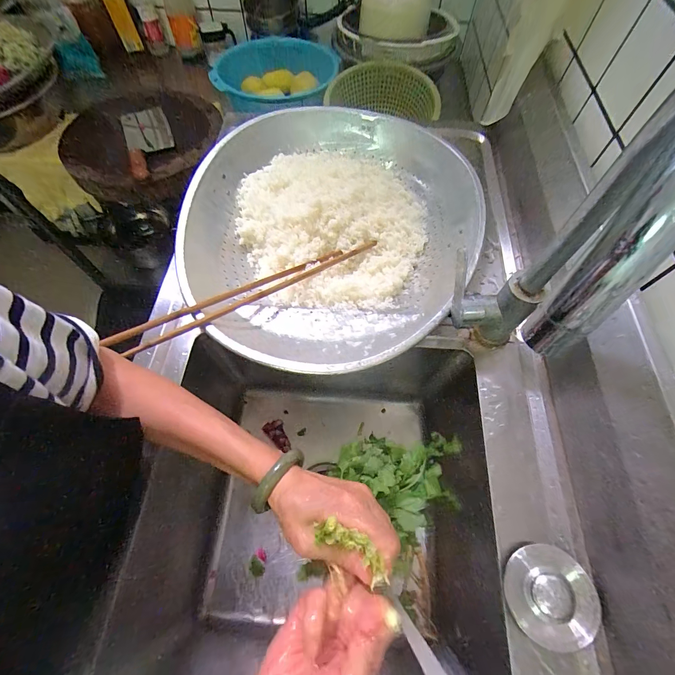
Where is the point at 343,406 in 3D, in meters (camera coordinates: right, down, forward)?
(0.013, 0.143, 0.685)

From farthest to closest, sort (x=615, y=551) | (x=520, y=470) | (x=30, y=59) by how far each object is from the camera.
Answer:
(x=30, y=59) > (x=520, y=470) > (x=615, y=551)

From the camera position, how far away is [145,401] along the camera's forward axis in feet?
1.058

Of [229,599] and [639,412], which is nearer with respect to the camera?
[639,412]

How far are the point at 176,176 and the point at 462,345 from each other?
28.44 inches

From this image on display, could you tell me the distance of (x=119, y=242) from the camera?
57.69 inches

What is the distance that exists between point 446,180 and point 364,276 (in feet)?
0.856

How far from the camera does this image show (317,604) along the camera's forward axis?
24.3 cm

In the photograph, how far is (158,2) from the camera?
909mm

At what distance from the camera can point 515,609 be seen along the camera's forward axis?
33.1 centimetres

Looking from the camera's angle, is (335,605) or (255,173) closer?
(335,605)

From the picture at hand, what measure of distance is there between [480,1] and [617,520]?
1.404m

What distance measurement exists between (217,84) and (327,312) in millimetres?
738

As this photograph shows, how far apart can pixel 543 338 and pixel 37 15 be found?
1.467m

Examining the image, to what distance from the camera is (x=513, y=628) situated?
325 millimetres

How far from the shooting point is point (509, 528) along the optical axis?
36.5cm

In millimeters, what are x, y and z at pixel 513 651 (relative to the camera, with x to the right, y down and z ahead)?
(170, 302, 315)

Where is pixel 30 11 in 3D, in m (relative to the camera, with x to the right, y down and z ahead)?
(-0.833, -0.885, 0.890)

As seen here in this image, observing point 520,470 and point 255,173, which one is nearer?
point 520,470

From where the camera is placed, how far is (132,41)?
1027 mm

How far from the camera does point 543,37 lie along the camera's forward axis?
53.0cm

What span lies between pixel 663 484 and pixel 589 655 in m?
0.183

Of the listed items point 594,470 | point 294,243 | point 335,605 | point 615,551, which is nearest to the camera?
point 335,605
